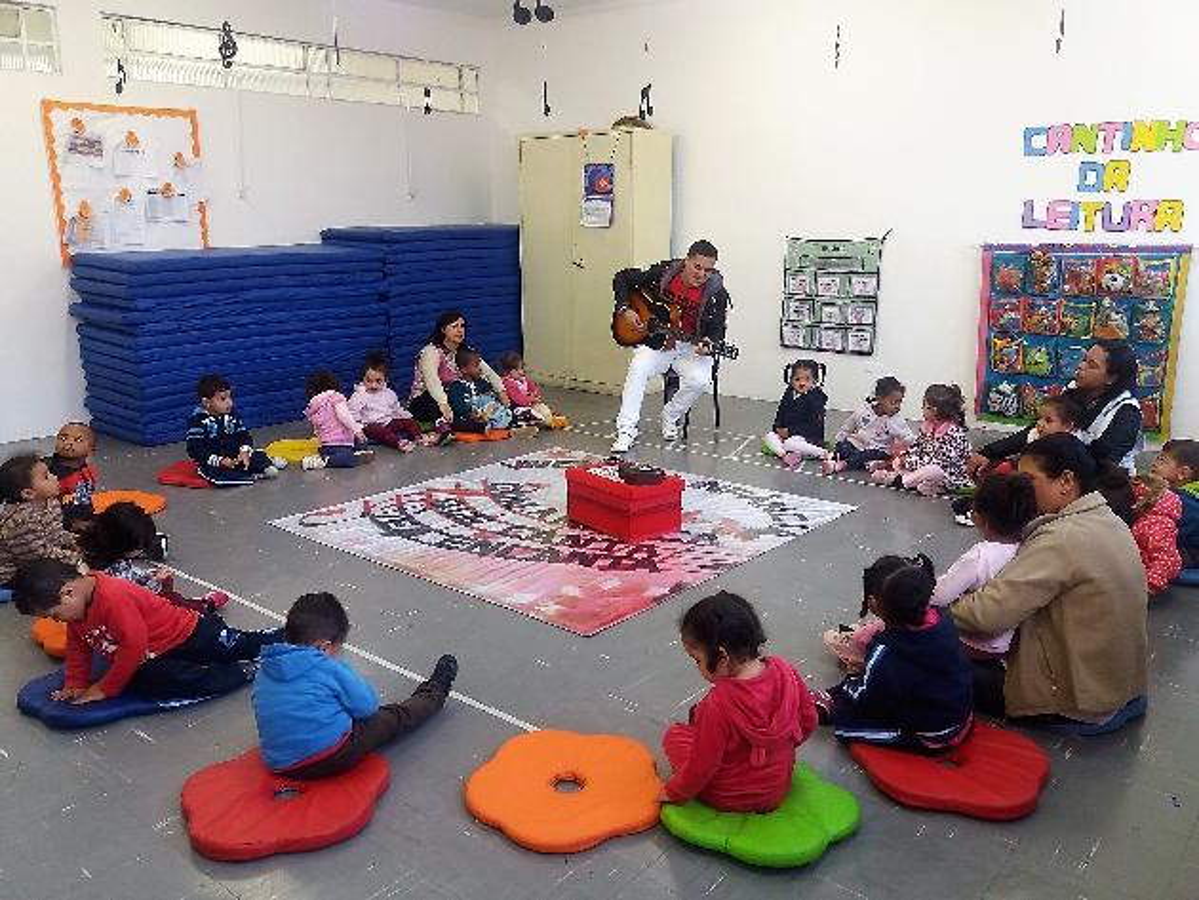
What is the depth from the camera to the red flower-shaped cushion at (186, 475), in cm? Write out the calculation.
Edge pixels: (156, 477), (210, 483)
Real span parallel to the image plane: about 33.4 cm
Apparent span = sqrt((210 - 156)^2 + (483 - 477)^2) = 54 px
Focal length: about 990 px
Distance = focal length * real span / apparent span = 990 * 33.4 / 54 = 612.3 cm
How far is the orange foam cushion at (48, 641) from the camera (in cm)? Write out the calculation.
Edge pixels: (50, 618), (51, 658)
Real span parallel to the image plane: about 15.6 cm
Apparent span = sqrt((51 - 50)^2 + (658 - 618)^2) = 40 px
Distance = focal length * real span / apparent span = 990 * 15.6 / 40 = 386.1 cm
